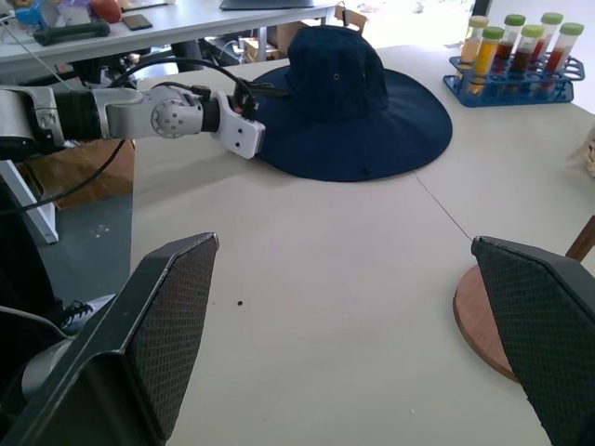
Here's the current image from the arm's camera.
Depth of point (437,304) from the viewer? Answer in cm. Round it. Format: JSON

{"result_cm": 37}

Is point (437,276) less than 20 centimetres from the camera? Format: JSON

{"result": false}

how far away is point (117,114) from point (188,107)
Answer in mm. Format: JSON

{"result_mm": 81}

